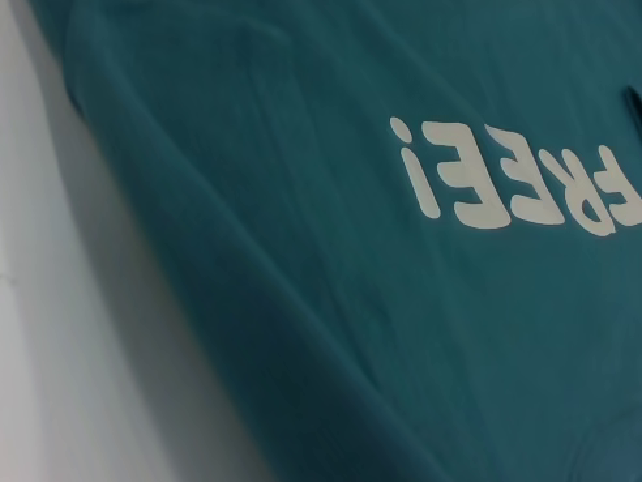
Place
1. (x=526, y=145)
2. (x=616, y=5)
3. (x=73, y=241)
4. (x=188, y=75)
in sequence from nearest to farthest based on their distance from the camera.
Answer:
1. (x=73, y=241)
2. (x=188, y=75)
3. (x=526, y=145)
4. (x=616, y=5)

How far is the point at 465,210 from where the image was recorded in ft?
1.09

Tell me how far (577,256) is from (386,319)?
13.3 centimetres

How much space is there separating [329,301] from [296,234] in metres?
0.03

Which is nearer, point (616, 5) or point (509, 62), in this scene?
point (509, 62)

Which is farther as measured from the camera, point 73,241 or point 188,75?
point 188,75

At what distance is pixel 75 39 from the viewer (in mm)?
253

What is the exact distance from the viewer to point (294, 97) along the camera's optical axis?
29.8 centimetres

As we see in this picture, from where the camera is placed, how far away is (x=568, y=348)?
32.8cm

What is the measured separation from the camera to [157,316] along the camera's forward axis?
0.755 ft

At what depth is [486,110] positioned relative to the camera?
1.255ft

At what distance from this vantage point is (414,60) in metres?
0.36

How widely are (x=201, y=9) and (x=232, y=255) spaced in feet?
0.37

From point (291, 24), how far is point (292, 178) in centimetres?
7.6

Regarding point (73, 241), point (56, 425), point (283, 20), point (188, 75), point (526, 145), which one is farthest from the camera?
point (526, 145)

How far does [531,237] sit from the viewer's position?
1.152ft

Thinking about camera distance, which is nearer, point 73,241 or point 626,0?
point 73,241

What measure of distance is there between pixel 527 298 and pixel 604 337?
0.149 ft

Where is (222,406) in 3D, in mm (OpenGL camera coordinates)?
(-28, -48, -229)

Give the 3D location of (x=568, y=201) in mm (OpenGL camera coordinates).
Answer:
(118, 19, -384)

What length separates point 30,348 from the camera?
0.20 m

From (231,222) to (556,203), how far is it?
0.20 m

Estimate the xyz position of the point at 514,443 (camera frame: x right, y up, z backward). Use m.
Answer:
(0.068, -0.071, -0.283)
